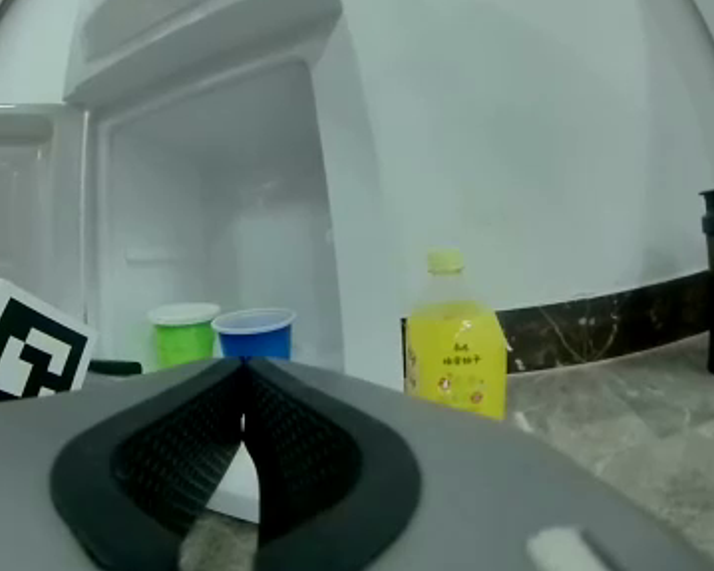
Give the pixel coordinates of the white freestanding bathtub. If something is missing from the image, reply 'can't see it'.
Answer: can't see it
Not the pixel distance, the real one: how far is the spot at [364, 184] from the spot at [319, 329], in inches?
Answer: Roughly 8.4 inches
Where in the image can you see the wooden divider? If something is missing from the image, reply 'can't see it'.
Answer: can't see it
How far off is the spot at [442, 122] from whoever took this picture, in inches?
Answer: Roughly 15.5 inches
